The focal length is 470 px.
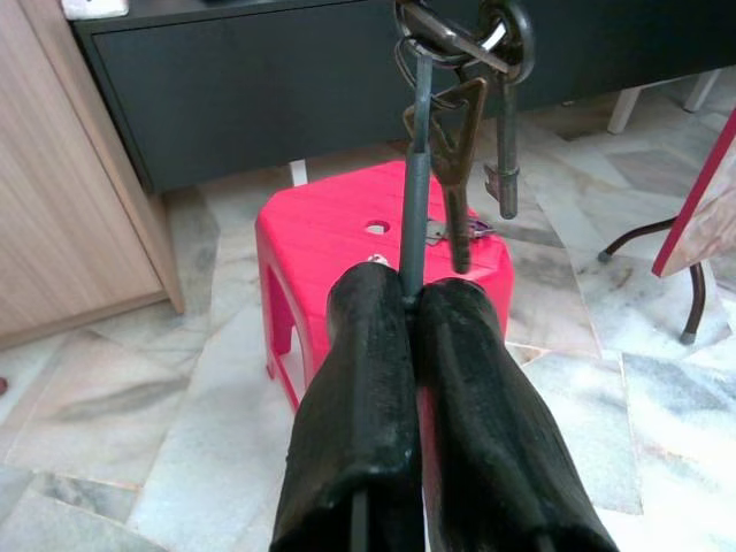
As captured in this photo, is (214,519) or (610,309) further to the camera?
(610,309)

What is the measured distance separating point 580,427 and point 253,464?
0.622 m

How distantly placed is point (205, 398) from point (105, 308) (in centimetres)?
30.0

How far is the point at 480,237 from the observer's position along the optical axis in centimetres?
59.9

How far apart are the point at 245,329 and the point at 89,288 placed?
1.068 ft

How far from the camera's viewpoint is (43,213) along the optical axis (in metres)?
0.804

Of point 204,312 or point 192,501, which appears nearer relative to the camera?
point 192,501

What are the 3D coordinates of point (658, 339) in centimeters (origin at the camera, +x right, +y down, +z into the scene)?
(64.5, 15.2, 104.0)

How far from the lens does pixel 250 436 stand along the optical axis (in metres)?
0.883

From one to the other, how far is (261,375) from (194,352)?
165 mm

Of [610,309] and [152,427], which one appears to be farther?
[610,309]

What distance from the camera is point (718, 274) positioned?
3.891 ft

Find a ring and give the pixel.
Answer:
[454,81]

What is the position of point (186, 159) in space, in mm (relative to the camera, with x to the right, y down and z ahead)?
(-403, -248, 1014)

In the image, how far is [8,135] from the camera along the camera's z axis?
702 mm

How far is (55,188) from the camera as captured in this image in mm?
783

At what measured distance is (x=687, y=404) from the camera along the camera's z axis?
3.053 feet

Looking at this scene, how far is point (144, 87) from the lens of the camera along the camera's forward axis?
0.887m
